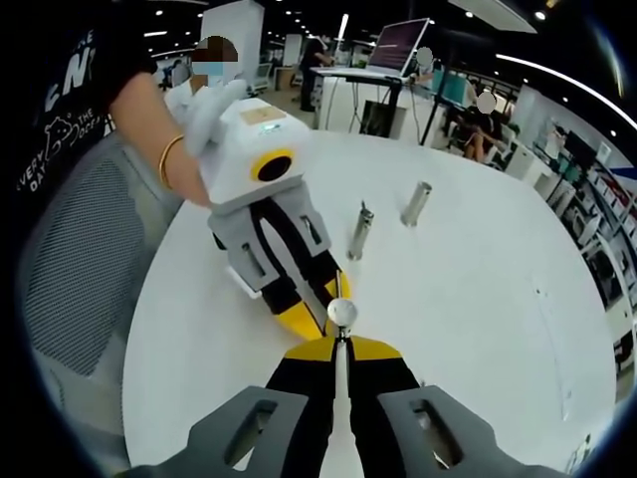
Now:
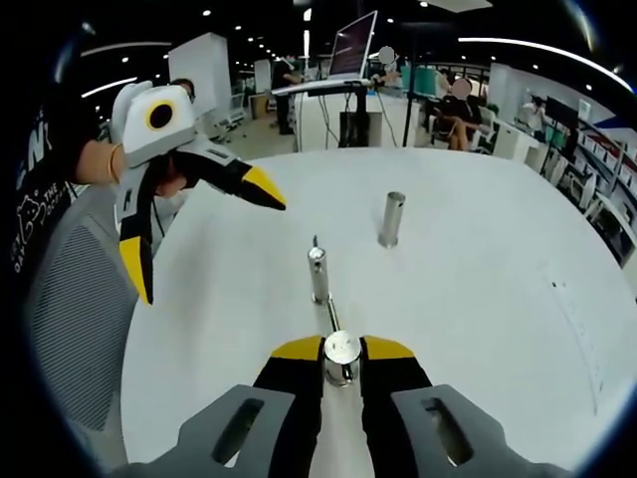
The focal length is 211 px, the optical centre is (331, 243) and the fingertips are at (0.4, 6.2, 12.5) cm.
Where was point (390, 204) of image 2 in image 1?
[419, 190]
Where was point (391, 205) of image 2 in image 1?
[420, 191]
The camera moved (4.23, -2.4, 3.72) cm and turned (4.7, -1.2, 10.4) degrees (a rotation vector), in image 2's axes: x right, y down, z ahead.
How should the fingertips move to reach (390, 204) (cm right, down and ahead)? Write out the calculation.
Match in image 1: (419, 190)
Lens distortion: too large to triangulate
Depth by eye ≈ 20.8 cm
Right of the camera ≈ 6.0 cm
Down from the camera ≈ -4.0 cm
From the fingertips = (right, down, depth) − fingertips = (6.0, -4.0, 20.8) − (0.4, 6.2, 12.5) = (5.6, -10.2, 8.3) cm
Between the fingers? no
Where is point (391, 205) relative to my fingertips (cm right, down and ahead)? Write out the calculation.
Match in image 1: (420, 191)
Lens distortion: too large to triangulate
Depth by eye ≈ 20.8 cm
Right of the camera ≈ 6.1 cm
Down from the camera ≈ -3.8 cm
From the fingertips = (right, down, depth) − fingertips = (6.1, -3.8, 20.8) − (0.4, 6.2, 12.5) = (5.7, -10.0, 8.3) cm
Between the fingers? no
